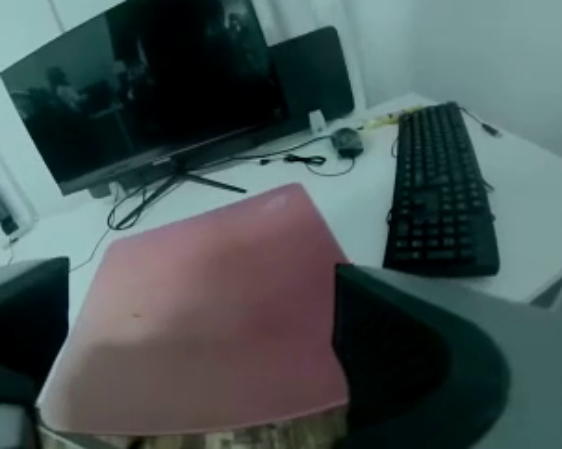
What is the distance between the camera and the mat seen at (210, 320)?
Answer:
16 in
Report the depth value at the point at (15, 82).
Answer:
16 in
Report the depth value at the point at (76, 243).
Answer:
24 in
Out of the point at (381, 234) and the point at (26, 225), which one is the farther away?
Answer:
The point at (26, 225)
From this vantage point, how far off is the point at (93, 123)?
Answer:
20 in
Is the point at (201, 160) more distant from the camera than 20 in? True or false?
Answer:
True
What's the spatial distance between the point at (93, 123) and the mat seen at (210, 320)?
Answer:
20 in
